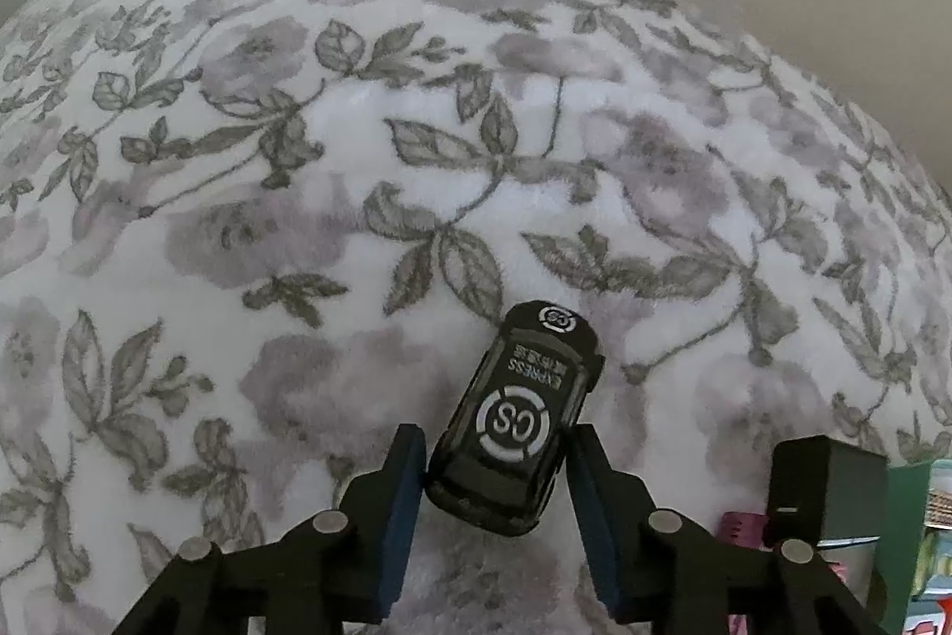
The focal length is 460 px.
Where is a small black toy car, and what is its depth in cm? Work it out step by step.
Pixel: (495, 461)
Edges: (465, 393), (560, 434)
Span in pixels = √((560 - 465)² + (434 - 393)²) = 103 px
Real span ≈ 2.7 cm
Depth = focal length × real span / span in pixels = 460 × 2.7 / 103 = 12.1 cm
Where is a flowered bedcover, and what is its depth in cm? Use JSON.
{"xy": [227, 218], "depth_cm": 14.5}
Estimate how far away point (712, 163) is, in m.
0.188
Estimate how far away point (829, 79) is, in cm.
26.8
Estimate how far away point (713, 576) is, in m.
0.060
